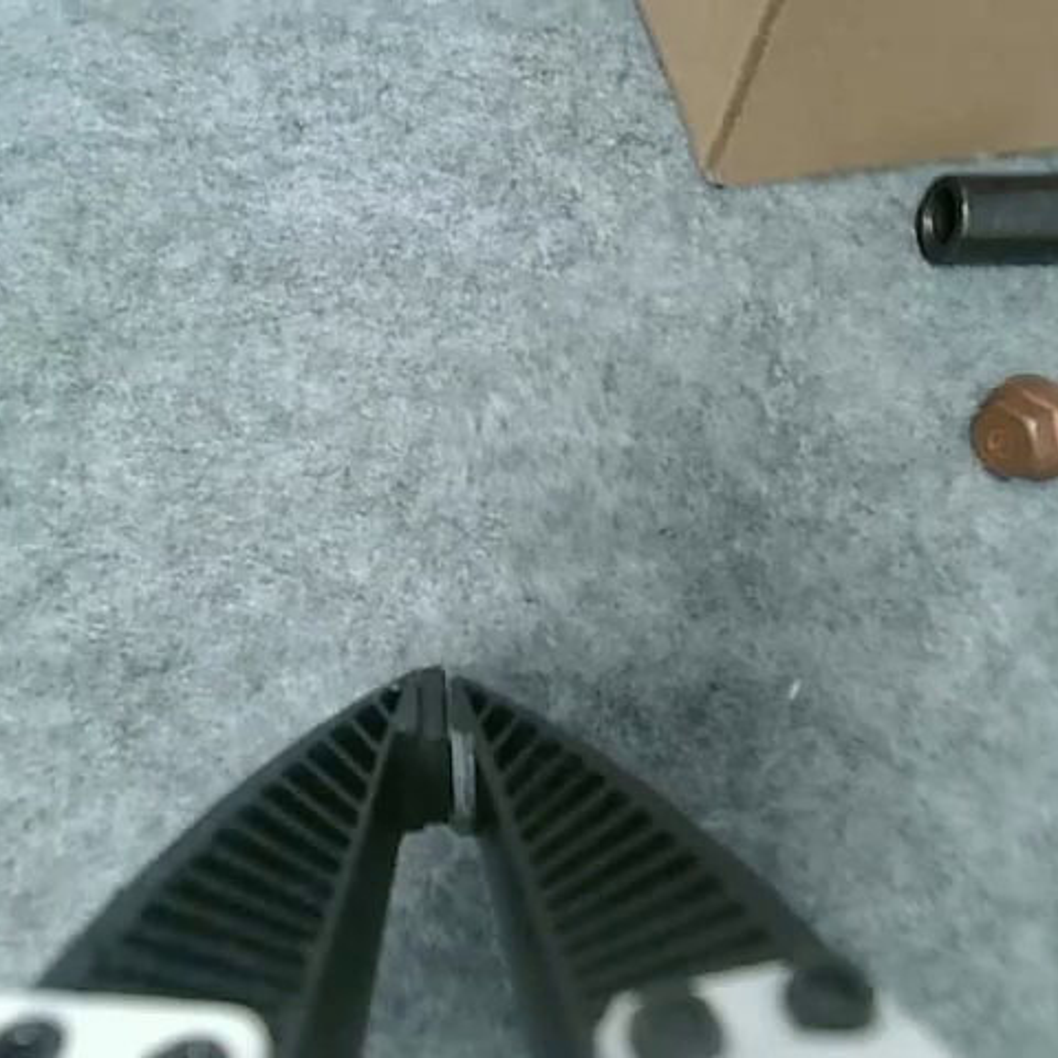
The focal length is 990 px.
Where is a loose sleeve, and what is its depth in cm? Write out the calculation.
Pixel: (1012, 221)
Opposite edges: (1015, 175), (1015, 265)
Apparent span = 265 - 175 = 90 px
Physical span ≈ 1.8 cm
Distance = focal length · physical span / apparent span = 990 · 1.8 / 90 = 19.8 cm
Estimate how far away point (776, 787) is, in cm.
16.6
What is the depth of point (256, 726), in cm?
16.0
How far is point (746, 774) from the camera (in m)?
0.167
